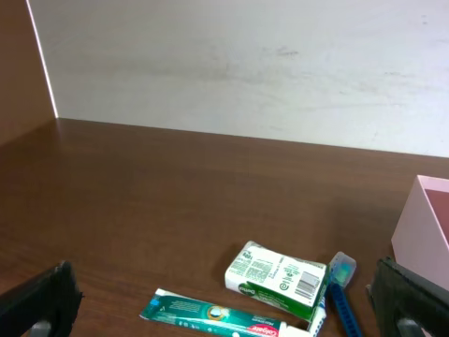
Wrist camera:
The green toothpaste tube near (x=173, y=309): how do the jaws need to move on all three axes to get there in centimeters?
4.7 left, 15.8 down, 11.5 forward

